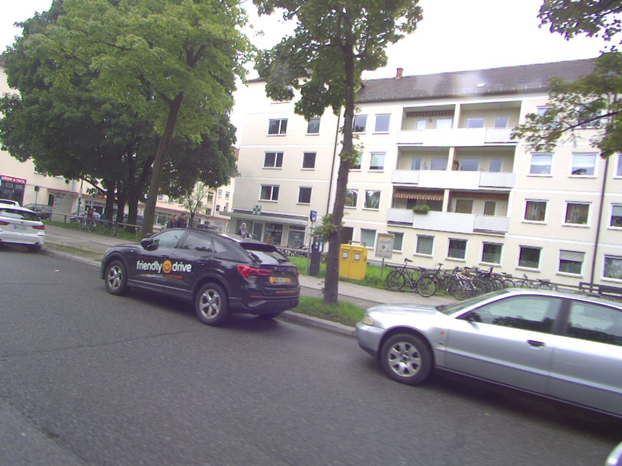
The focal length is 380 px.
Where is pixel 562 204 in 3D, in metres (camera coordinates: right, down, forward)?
(15.65, -1.67, 24.37)

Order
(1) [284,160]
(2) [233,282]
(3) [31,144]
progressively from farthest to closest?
(1) [284,160] > (3) [31,144] > (2) [233,282]

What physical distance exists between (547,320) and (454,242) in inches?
1096

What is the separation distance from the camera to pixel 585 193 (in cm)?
2388

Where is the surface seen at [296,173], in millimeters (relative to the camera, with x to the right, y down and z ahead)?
(-1262, -5038, 33734)

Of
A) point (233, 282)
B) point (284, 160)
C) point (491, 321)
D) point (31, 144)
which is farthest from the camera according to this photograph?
point (284, 160)

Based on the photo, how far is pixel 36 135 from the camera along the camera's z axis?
2228cm

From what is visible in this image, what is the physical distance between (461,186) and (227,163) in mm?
16139

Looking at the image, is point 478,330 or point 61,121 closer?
point 478,330

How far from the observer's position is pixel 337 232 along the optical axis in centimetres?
856

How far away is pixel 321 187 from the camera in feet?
107

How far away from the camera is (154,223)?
1218 centimetres

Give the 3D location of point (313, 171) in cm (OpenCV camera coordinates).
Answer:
(21, -503, 3295)

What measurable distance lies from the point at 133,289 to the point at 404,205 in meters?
24.9

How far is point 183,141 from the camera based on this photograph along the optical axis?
1947 cm

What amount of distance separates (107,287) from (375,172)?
82.1ft

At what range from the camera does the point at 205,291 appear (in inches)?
253

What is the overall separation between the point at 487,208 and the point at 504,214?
114cm

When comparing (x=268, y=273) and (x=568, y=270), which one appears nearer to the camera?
(x=268, y=273)

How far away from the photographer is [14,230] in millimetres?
11853

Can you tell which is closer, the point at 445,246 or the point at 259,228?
the point at 445,246

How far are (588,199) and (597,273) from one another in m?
4.32

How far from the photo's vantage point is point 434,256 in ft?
91.1
